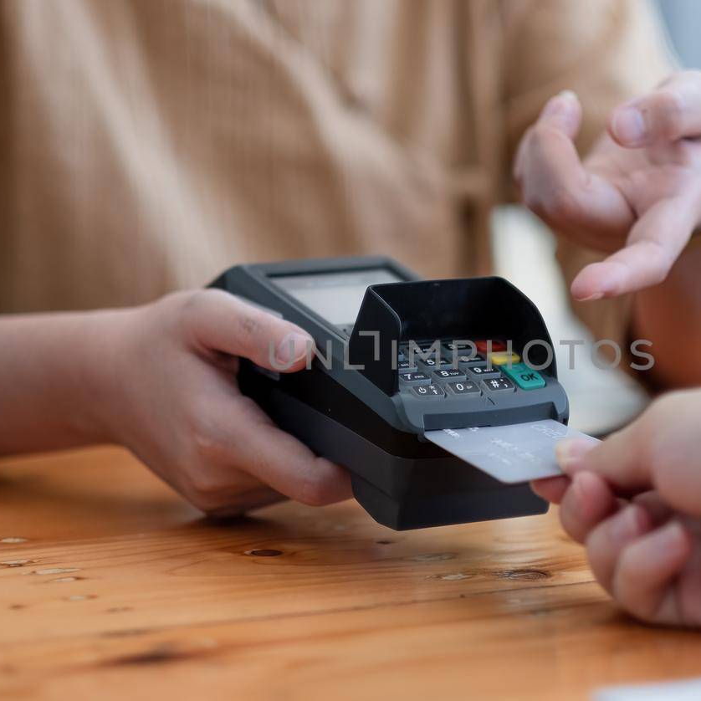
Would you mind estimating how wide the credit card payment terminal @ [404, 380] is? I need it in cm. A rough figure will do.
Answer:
10 centimeters
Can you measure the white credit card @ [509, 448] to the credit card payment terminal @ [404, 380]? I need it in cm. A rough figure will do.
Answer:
5 centimeters
